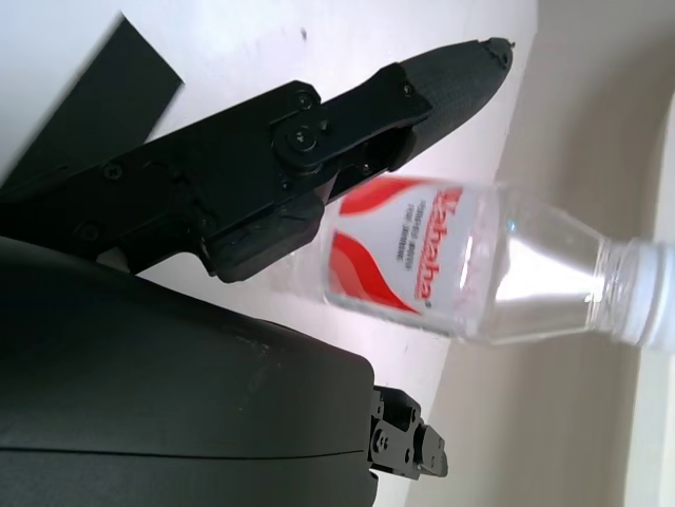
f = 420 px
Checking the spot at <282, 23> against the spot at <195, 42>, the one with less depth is the spot at <195, 42>.
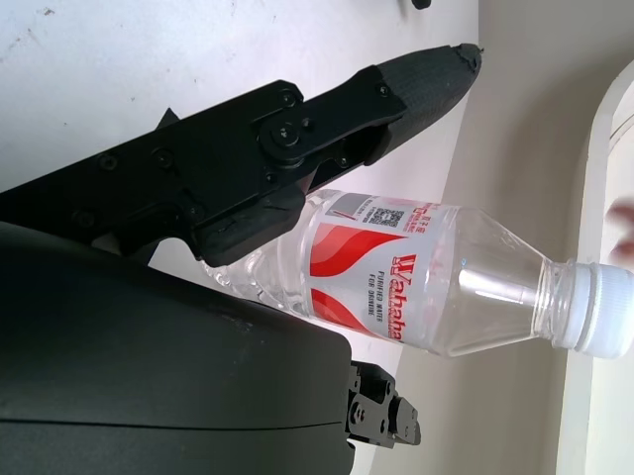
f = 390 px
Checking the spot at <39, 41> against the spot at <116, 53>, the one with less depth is the spot at <39, 41>.
